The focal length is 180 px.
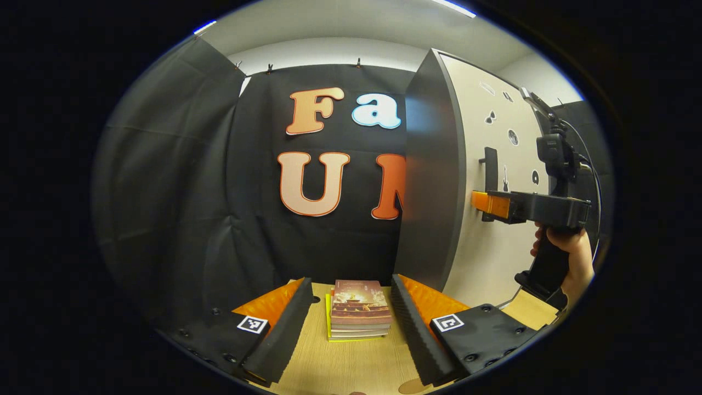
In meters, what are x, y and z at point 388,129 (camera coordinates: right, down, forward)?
(0.189, -0.386, 0.762)

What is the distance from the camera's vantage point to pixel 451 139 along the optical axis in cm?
30.9

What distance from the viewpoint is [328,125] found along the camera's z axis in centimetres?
76.4

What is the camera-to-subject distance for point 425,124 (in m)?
0.451

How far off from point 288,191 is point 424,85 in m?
0.734

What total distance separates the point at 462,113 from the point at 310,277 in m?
0.950

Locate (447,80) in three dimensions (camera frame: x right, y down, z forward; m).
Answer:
(0.233, -0.323, 0.272)

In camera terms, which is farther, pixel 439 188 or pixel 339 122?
pixel 339 122

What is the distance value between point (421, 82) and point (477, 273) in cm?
66.3

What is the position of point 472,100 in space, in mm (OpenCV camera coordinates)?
(286, -263, 265)

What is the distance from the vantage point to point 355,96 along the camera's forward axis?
765 mm

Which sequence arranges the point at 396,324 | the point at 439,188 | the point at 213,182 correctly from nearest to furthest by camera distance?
the point at 439,188 < the point at 396,324 < the point at 213,182

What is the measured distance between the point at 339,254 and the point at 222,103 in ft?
3.639

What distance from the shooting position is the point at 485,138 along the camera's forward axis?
0.270 m

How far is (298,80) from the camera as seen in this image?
760 millimetres

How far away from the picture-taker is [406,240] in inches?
23.96

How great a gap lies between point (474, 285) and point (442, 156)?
36.6cm

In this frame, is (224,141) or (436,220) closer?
(436,220)

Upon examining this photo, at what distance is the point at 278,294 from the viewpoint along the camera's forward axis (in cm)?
10.7

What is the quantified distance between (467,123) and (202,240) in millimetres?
1049

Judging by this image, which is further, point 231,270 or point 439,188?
point 231,270

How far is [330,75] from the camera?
76.3 cm

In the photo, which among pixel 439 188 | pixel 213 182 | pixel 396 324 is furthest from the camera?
pixel 213 182
